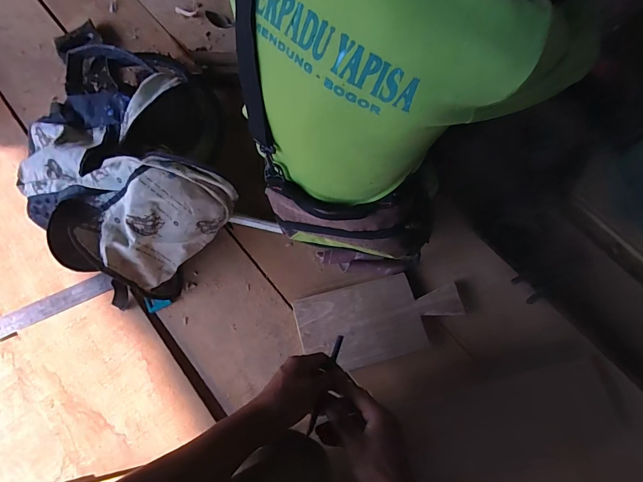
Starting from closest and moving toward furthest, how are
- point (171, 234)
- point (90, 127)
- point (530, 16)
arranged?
point (530, 16), point (171, 234), point (90, 127)

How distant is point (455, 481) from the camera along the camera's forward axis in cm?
59.4

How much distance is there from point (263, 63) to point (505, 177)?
2.352 ft

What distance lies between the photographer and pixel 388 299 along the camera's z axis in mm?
673

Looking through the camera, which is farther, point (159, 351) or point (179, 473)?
point (159, 351)

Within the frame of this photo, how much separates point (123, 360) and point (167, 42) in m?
0.721

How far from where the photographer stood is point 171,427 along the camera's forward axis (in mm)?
596

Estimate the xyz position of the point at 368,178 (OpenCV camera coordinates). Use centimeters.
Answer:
(5.8, -7.8, 46.0)

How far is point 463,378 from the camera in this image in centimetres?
65.2

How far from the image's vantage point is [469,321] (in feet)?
2.188

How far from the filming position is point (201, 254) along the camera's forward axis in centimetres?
70.8

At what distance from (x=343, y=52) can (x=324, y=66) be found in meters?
0.025

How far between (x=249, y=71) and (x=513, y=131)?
0.703m

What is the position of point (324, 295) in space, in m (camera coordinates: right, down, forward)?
(0.006, 0.098, 0.668)

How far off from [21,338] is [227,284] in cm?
35.6

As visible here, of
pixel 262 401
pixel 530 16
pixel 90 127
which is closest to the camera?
pixel 530 16

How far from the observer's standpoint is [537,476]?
58.1 centimetres

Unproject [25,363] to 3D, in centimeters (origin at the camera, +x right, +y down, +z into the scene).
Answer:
(-50.0, 20.7, 62.6)

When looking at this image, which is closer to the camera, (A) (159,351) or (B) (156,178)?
(B) (156,178)

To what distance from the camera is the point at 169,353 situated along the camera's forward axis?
634mm

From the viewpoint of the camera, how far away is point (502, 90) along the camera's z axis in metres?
0.333

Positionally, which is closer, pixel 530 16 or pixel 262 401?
pixel 530 16

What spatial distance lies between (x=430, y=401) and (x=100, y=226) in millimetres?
606
